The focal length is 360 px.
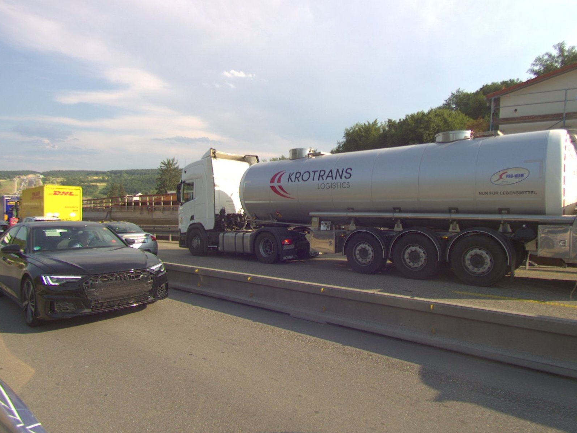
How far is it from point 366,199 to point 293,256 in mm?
3156

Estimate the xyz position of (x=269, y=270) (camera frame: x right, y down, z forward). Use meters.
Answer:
(-0.54, 1.44, 9.98)

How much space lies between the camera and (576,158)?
6.77 meters

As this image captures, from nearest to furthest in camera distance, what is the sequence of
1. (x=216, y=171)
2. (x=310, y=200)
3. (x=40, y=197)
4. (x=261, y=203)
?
(x=310, y=200), (x=261, y=203), (x=216, y=171), (x=40, y=197)

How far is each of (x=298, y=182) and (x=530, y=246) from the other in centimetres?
587

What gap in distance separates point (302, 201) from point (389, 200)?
2.69 m

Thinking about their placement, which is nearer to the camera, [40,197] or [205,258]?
[205,258]

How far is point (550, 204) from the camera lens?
6743 mm

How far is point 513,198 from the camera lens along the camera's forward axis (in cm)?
708

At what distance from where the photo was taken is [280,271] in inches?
379

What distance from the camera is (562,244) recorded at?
6.42m

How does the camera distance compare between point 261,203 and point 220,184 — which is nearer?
point 261,203

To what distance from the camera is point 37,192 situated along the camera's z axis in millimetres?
28164

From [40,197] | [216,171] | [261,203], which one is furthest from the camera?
[40,197]

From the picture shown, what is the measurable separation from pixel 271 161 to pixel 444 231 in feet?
19.1

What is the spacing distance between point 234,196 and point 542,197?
395 inches

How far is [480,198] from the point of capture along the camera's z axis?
749 centimetres

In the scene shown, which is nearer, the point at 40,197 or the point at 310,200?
the point at 310,200

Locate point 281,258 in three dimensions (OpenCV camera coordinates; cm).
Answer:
(-22, 122, 1092)

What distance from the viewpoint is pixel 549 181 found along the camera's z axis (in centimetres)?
665

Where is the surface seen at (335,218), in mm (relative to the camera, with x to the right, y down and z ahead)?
(1309, 63, 10081)

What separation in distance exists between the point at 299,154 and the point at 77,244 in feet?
21.7

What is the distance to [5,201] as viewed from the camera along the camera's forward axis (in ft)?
130
